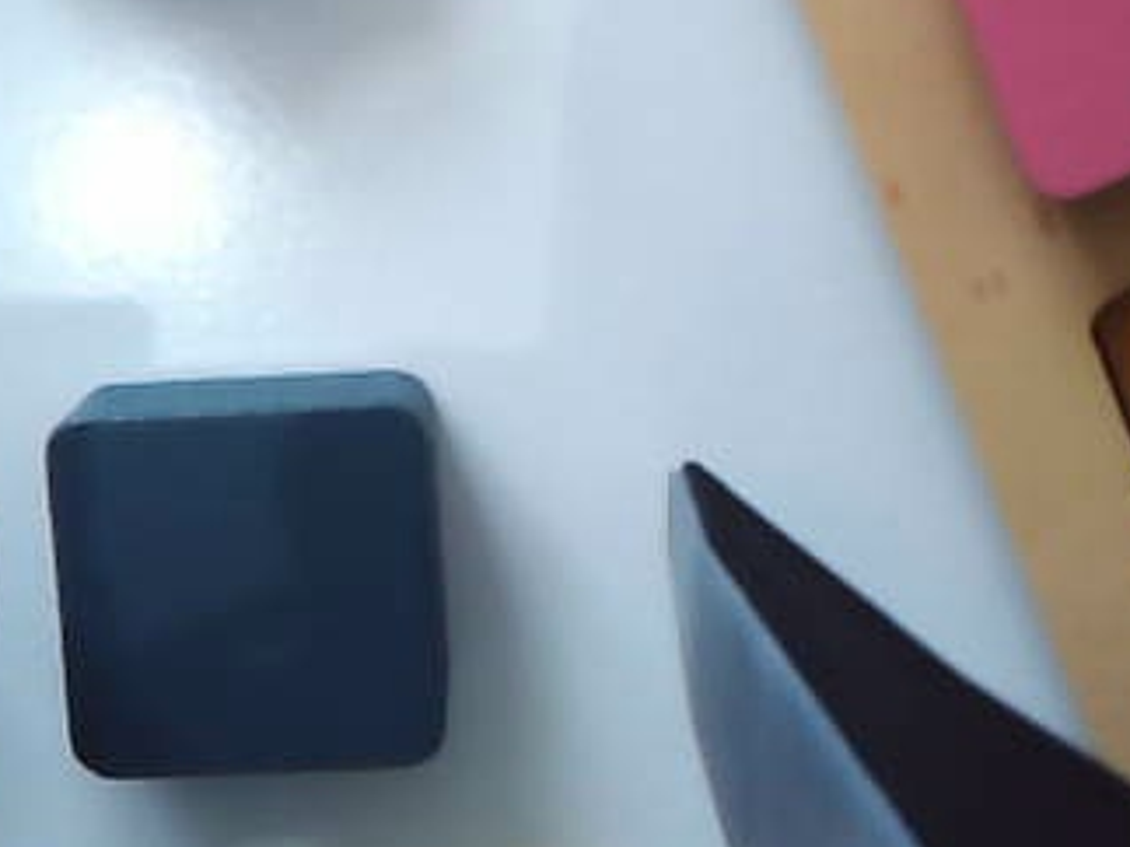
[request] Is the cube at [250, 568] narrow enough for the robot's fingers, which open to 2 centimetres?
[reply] no
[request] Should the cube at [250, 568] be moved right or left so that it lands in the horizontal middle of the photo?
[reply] right
